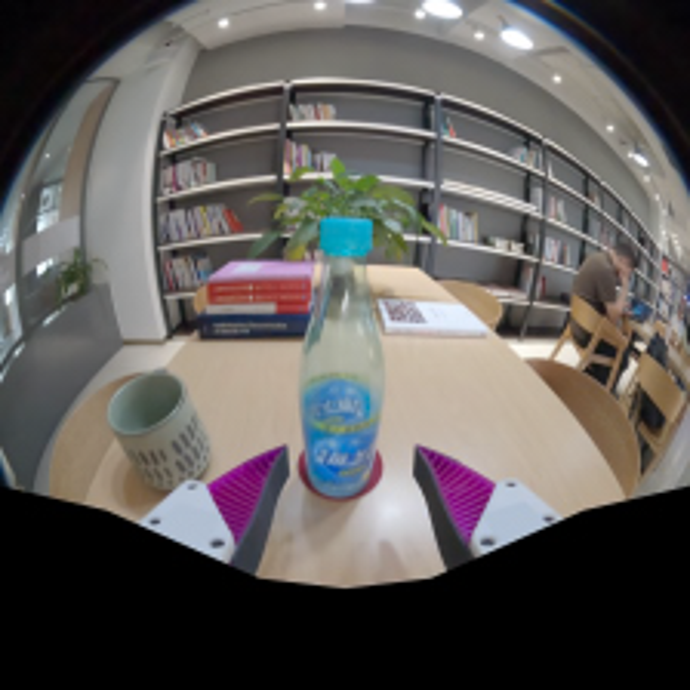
**Question:** the blue bottle, width
(Unit: m)
**Answer:** 0.049 m

